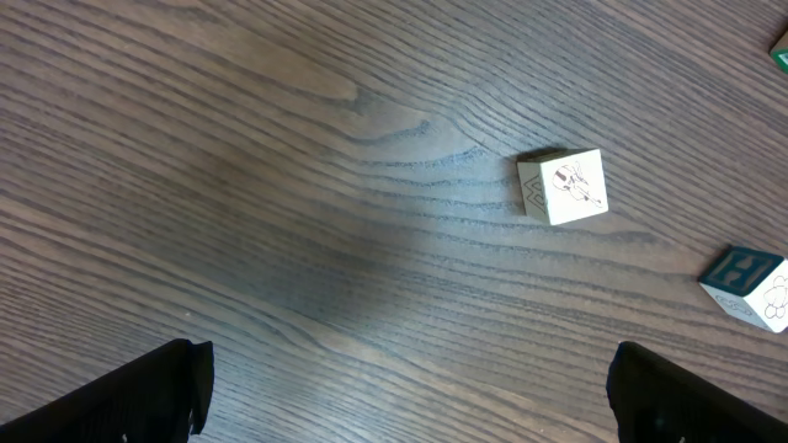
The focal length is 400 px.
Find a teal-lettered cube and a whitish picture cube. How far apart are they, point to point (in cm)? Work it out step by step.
Teal-lettered cube: at (749, 287), depth ~ 21.1 cm
Whitish picture cube: at (564, 186), depth ~ 18.9 cm
Offset in the image plane ~ 12.0 cm
Depth offset = 21.1 - 18.9 = 2.2 cm
Total distance = sqrt(offset in the image plane**2 + depth offset**2) = sqrt(12.0**2 + 2.2**2) = 12.2 cm
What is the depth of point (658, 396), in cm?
7.3
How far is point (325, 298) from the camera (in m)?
0.217
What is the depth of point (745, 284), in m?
0.213
